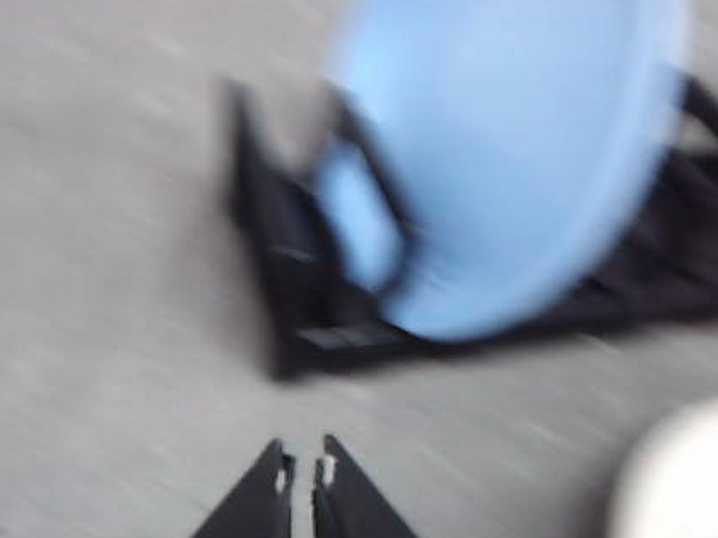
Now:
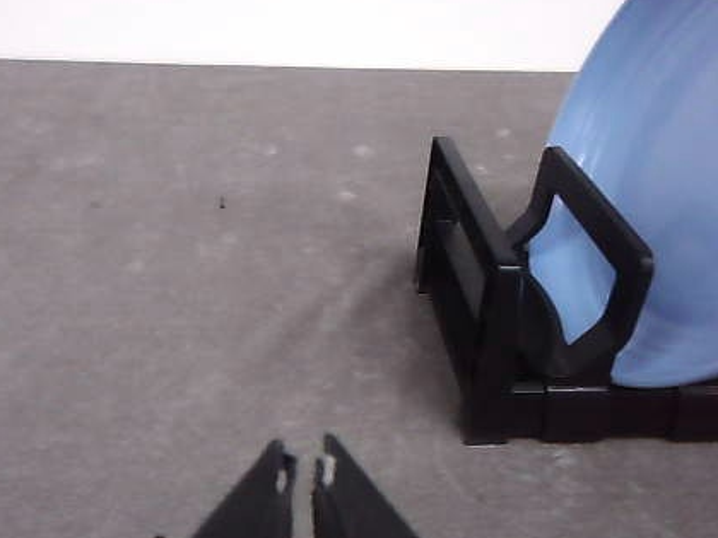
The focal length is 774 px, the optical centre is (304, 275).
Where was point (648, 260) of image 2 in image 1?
[425, 234]
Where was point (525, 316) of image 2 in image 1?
[327, 260]
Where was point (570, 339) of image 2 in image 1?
[367, 283]
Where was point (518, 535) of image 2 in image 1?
hidden
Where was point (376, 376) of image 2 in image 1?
[195, 328]
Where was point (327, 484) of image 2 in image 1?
on the gripper
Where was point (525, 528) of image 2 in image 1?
hidden
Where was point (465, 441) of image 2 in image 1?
[276, 389]
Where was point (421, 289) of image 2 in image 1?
[234, 223]
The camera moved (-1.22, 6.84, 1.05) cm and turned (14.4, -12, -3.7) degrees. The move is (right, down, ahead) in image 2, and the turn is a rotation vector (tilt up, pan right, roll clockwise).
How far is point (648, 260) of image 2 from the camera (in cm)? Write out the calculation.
Match in image 1: (425, 234)
Lens distortion: small
With the camera's turn undone = (425, 234) rotated by (-14.4, 12, 3.7) degrees = (601, 449)
Disparity in y = 449 − 260 = 189 px
Pixels from centre = 449 − 275 = 174 px
Depth = (focal length × move down − pixels from centre × move ahead) ÷ disparity = (774 × 6.84 − 174 × 1.05) ÷ 189 = (5294.16 − 182.7) ÷ 189 = 5111.46 ÷ 189 = 27.0 cm
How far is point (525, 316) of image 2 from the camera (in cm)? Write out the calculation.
Match in image 1: (327, 260)
Lens distortion: small
With the camera's turn undone = (327, 260) rotated by (-14.4, 12, 3.7) degrees = (491, 468)
Disparity in y = 468 − 316 = 152 px
Pixels from centre = 468 − 275 = 193 px
Depth = (focal length × move down − pixels from centre × move ahead) ÷ disparity = (774 × 6.84 − 193 × 1.05) ÷ 152 = (5294.16 − 202.65) ÷ 152 = 5091.51 ÷ 152 = 33.5 cm
